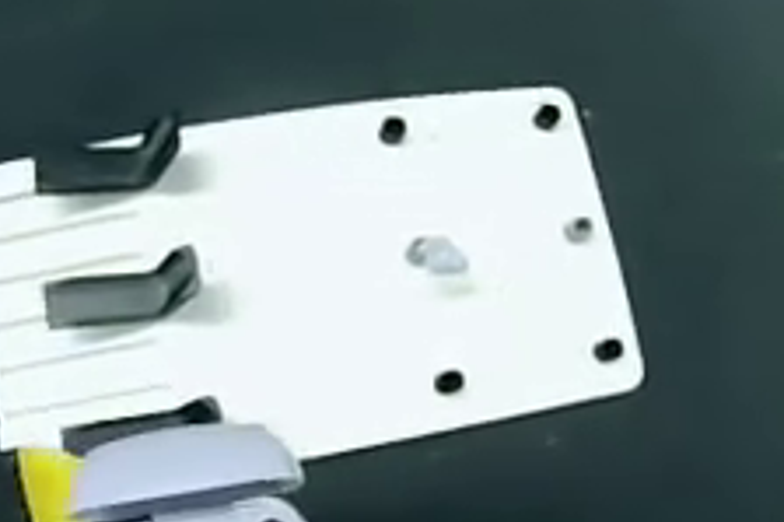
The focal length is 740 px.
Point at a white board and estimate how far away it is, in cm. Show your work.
Location: (334, 345)
Edge pixels: (276, 118), (328, 454)
Size in the image = sqrt((328 - 276)**2 + (454 - 118)**2) = 340 px
Real size ~ 15.7 cm
Distance from the camera = focal length * real size / size in the image = 740 * 15.7 / 340 = 34.2 cm
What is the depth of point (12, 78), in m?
0.319
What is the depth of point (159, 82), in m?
0.332
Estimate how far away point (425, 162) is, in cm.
34.0
